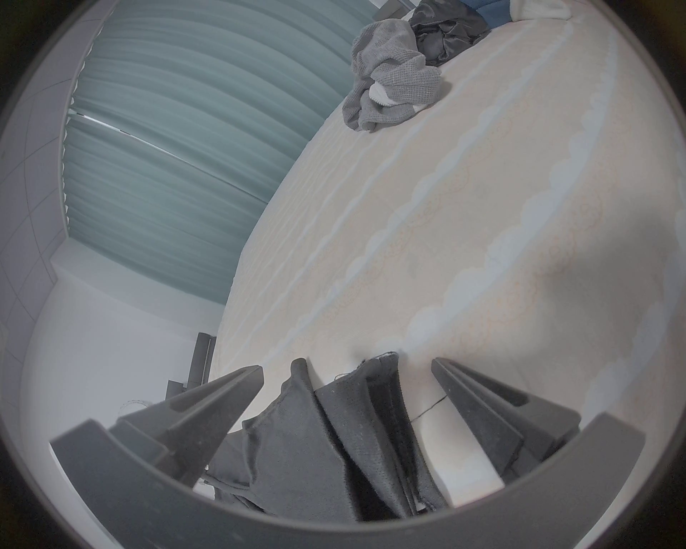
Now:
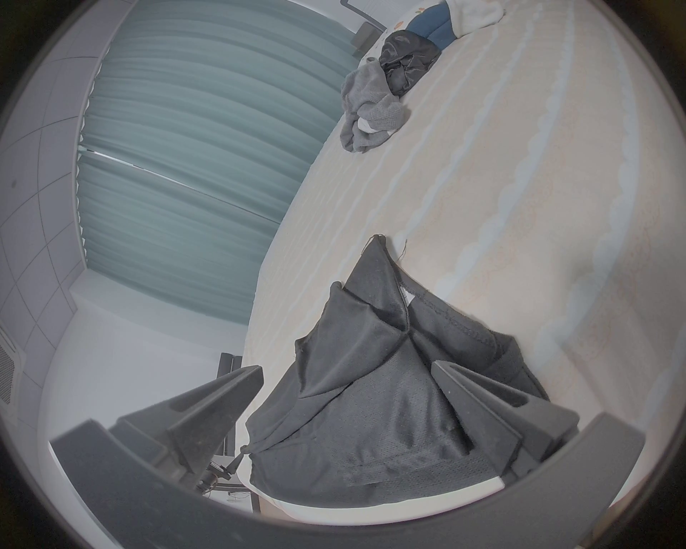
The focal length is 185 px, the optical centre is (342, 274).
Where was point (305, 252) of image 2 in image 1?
[281, 256]
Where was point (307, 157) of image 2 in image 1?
[306, 133]
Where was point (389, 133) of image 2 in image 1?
[416, 108]
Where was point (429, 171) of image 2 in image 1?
[502, 188]
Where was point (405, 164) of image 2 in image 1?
[446, 160]
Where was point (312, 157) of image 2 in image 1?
[311, 133]
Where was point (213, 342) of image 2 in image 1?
[193, 322]
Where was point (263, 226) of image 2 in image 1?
[250, 204]
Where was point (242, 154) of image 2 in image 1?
[235, 123]
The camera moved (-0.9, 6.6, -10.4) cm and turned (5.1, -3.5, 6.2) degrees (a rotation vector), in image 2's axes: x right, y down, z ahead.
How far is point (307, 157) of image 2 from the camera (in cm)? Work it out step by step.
Match in image 1: (306, 133)
Lens distortion: too large to triangulate
Depth ≈ 134.0 cm
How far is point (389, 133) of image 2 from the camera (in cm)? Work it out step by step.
Match in image 1: (416, 108)
Lens distortion: too large to triangulate
Depth ≈ 28.3 cm
